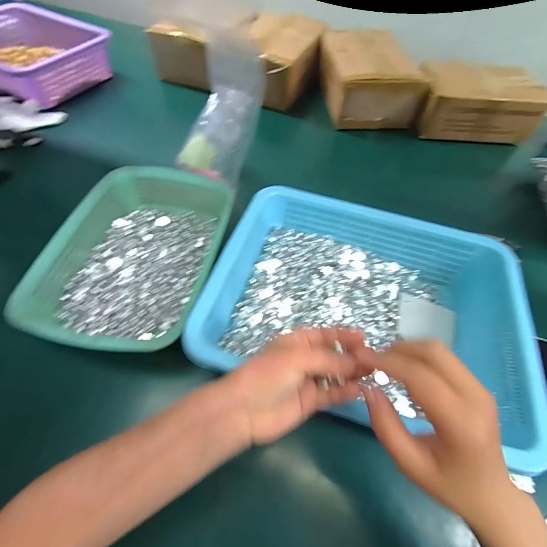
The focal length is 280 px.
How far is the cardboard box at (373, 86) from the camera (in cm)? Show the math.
Endpoints: (321, 81), (427, 81)
Physical span ≈ 28.0 cm
Span in the image = 427 − 321 = 106 px
Distance from the camera = focal length × physical span / span in the image = 280 × 28.0 / 106 = 74.0 cm
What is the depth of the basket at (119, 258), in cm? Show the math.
Endpoints: (163, 167), (77, 347)
Physical span ≈ 30.3 cm
Span in the image = √((163 − 77)² + (347 − 167)²) = 199 px
Distance from the camera = focal length × physical span / span in the image = 280 × 30.3 / 199 = 42.6 cm
